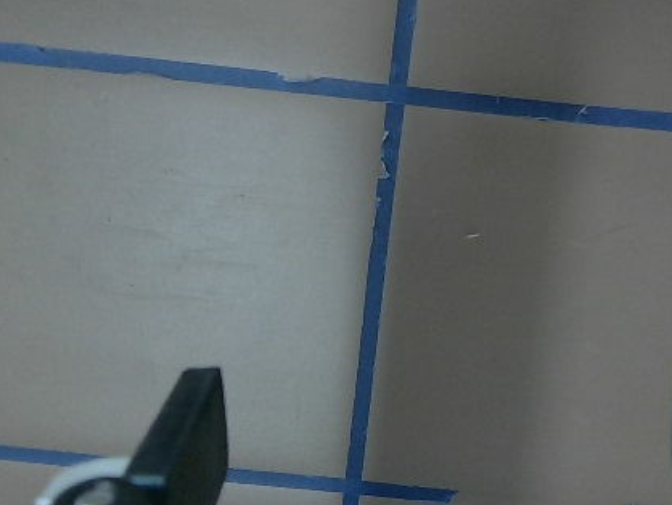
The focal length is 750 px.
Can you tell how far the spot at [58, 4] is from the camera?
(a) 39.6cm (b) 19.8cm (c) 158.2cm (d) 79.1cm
(a)
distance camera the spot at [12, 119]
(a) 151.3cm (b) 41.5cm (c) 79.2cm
(b)
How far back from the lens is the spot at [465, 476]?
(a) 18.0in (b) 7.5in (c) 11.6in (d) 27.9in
(a)
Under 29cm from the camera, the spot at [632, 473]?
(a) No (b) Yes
(a)
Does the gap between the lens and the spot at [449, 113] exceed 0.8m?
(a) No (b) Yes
(a)
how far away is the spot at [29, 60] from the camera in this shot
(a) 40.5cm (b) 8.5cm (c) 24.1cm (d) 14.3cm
(a)
